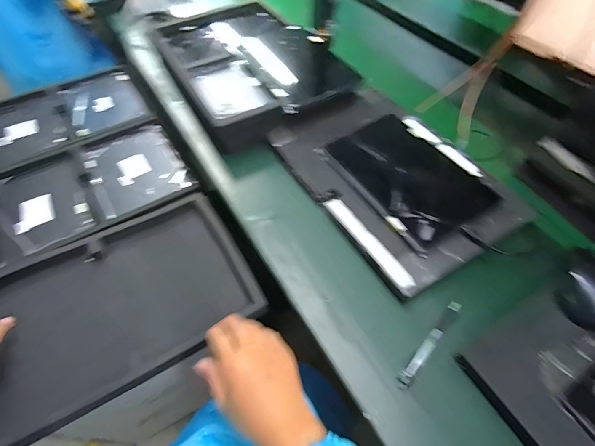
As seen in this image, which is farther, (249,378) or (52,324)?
(52,324)

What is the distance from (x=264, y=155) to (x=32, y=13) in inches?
35.49

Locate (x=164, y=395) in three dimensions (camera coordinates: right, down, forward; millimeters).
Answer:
(-311, 403, 765)

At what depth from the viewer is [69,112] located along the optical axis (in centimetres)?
82.6

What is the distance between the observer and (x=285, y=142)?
0.595 meters

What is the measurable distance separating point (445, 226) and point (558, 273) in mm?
154

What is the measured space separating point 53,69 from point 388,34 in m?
1.086

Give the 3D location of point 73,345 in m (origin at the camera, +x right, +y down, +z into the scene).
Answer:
(-0.364, 0.199, 0.532)

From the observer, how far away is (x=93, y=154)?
75.3cm

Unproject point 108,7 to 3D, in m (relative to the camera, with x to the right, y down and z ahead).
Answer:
(-0.528, -0.601, 0.912)

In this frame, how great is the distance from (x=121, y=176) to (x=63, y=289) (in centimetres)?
26.0

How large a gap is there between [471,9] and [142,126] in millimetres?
1018

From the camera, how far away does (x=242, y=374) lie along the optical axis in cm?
36.0

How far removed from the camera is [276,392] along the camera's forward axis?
0.351 meters

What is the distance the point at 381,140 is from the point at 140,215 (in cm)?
47.3

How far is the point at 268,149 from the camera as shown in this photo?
23.91 inches

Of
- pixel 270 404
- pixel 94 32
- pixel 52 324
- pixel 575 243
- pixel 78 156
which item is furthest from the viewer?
pixel 94 32

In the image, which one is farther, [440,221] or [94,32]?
[94,32]

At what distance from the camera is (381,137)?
0.564 m

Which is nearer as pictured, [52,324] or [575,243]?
[575,243]

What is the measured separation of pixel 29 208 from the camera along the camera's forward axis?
658 millimetres

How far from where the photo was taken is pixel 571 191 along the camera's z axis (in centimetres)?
49.6

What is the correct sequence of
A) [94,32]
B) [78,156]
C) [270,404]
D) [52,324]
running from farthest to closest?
[94,32] > [78,156] > [52,324] > [270,404]
